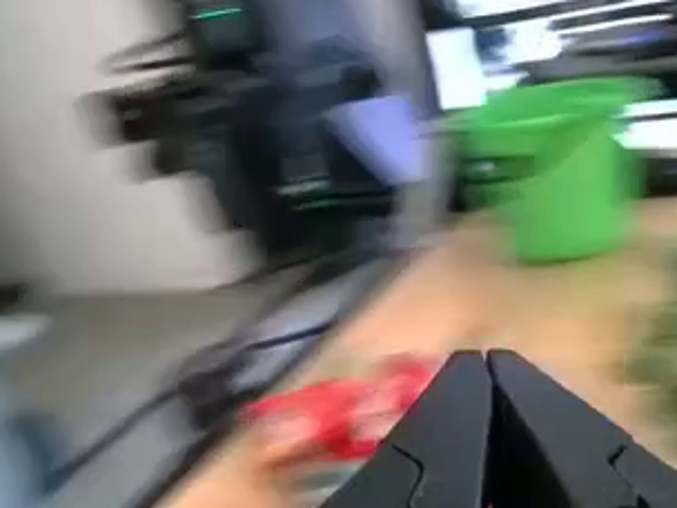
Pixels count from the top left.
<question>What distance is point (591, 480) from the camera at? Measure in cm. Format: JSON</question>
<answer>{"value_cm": 6}</answer>
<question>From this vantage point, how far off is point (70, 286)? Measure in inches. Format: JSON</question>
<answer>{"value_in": 143}</answer>
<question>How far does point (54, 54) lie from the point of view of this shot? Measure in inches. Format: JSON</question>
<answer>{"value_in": 122}</answer>
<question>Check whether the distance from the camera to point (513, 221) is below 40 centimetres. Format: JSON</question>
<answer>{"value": false}</answer>
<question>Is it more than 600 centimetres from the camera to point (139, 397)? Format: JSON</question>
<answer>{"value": false}</answer>
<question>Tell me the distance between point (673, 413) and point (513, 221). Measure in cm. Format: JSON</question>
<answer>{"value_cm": 35}</answer>
